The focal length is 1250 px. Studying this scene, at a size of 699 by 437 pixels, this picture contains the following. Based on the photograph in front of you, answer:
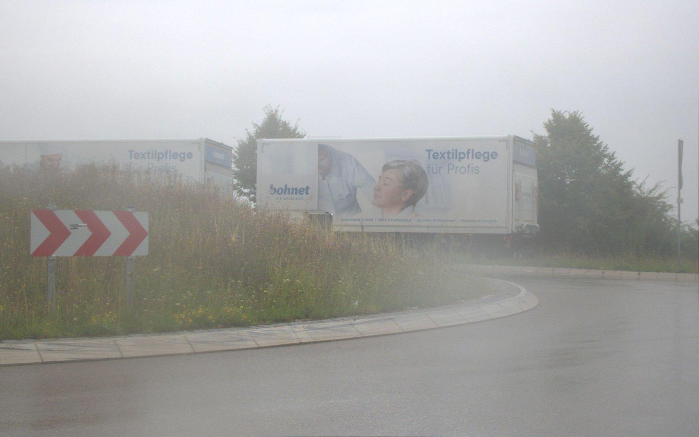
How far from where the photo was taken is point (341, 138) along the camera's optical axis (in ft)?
111

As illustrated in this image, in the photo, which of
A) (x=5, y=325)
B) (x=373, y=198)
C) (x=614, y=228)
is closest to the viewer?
(x=5, y=325)

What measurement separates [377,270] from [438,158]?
14673 mm

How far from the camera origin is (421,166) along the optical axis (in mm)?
32999

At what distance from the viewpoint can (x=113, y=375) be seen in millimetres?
10733

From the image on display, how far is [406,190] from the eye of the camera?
33.1 metres

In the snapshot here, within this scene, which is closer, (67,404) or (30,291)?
(67,404)

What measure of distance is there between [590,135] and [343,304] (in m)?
29.0

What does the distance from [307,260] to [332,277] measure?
1.61ft

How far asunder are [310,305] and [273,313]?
685 millimetres

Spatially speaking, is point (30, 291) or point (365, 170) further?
point (365, 170)

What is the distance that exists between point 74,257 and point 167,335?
51.7 inches

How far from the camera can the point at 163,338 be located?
547 inches

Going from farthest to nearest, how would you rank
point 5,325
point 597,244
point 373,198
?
point 597,244 → point 373,198 → point 5,325

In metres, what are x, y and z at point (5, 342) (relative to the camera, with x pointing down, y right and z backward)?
(1.22, -3.26, -11.88)

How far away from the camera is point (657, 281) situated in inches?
1335

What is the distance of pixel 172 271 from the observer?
1397 cm

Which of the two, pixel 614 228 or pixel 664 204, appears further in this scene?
pixel 664 204

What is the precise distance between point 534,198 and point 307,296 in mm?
18394

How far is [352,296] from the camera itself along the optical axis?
1507 cm

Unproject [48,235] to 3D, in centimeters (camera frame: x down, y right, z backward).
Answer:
(23, -320, -1337)

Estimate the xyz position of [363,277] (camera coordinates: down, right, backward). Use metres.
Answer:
(0.82, 0.22, -16.33)

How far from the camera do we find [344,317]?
14904 mm
